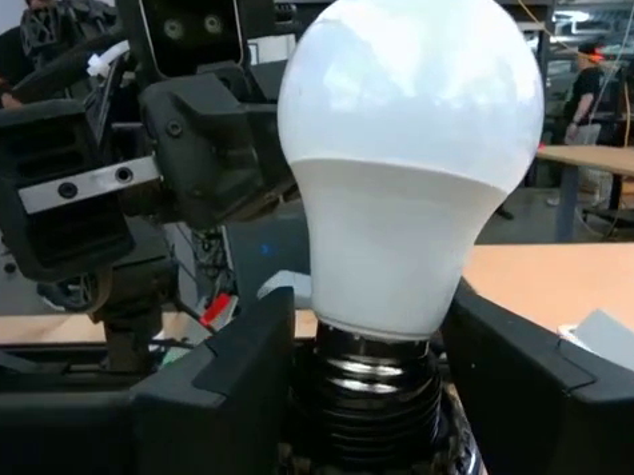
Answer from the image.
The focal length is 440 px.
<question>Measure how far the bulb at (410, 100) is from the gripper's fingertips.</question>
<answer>about 52mm</answer>
